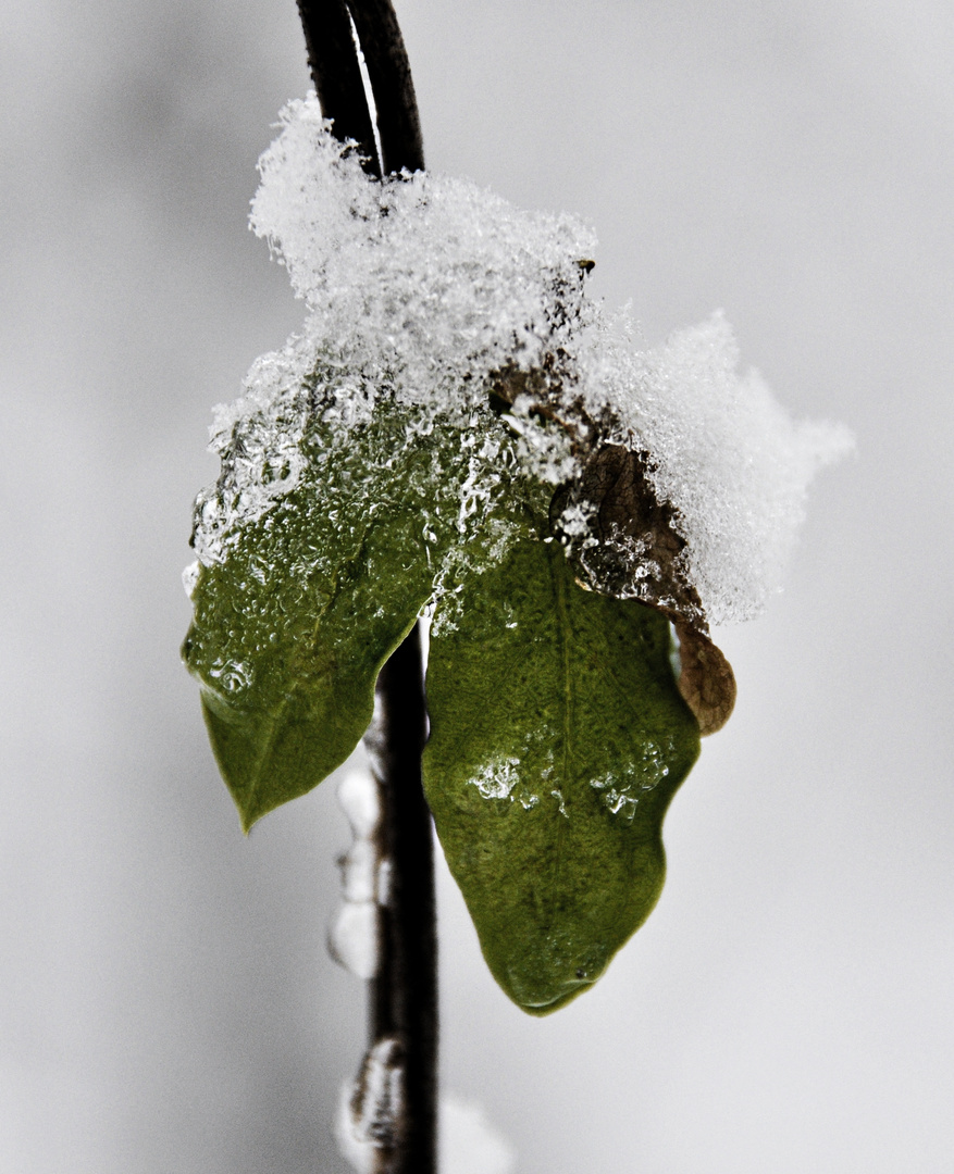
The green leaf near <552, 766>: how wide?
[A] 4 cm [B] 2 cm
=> B
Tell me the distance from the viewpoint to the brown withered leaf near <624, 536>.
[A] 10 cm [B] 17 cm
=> A
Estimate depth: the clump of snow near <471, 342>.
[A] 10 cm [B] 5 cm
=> A
